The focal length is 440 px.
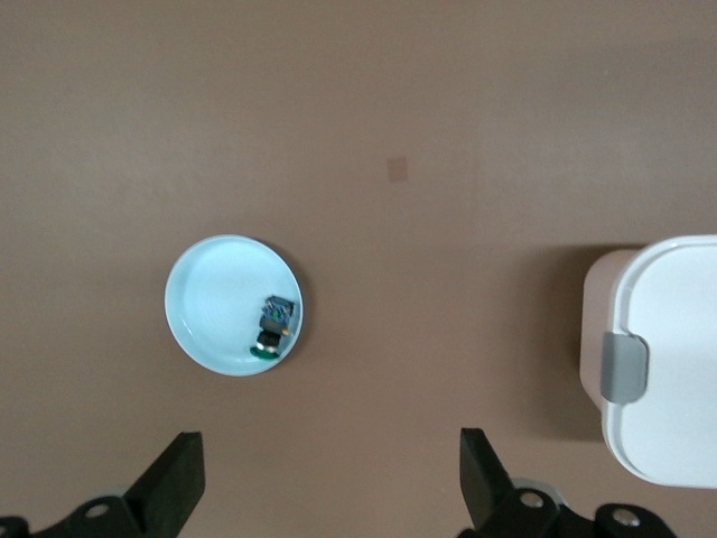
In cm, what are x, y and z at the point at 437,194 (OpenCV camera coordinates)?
(9.3, -9.8, 53.8)

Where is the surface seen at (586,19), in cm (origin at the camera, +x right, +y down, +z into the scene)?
(25.8, -29.3, 49.5)

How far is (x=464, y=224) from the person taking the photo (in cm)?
53.9

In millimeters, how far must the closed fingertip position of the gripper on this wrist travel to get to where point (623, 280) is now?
336

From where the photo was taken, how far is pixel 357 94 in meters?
0.530

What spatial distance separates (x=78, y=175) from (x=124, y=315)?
198 millimetres

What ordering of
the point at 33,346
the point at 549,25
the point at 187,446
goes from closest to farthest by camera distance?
the point at 187,446
the point at 549,25
the point at 33,346

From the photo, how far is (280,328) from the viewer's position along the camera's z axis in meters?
0.548

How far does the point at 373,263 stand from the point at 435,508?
1.145 ft

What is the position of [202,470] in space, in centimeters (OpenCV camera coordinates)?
(-5.6, 6.9, 15.1)

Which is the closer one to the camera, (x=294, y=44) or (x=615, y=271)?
(x=615, y=271)

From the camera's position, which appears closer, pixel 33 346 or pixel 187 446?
pixel 187 446

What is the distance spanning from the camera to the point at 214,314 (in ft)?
1.912

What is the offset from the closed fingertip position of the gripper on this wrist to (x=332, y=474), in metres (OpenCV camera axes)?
(-0.031, 0.217, 0.438)

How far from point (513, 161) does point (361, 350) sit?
30.4 centimetres

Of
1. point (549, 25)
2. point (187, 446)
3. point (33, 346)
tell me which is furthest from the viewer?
point (33, 346)

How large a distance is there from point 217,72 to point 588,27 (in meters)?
0.446

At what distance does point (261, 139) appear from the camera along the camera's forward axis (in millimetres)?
548

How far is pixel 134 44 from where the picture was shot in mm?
546

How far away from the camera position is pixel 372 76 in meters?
0.526

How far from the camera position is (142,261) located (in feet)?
1.920

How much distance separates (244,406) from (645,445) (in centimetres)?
47.2

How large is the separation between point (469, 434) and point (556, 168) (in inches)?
18.27

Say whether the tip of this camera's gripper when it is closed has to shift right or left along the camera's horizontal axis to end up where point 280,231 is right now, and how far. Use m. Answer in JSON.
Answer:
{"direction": "left", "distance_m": 0.095}

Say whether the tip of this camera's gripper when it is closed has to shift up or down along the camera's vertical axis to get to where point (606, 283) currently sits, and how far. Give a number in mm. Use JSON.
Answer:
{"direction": "up", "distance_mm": 53}

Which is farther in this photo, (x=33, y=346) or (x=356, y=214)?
(x=33, y=346)

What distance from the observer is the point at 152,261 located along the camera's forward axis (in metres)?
0.584
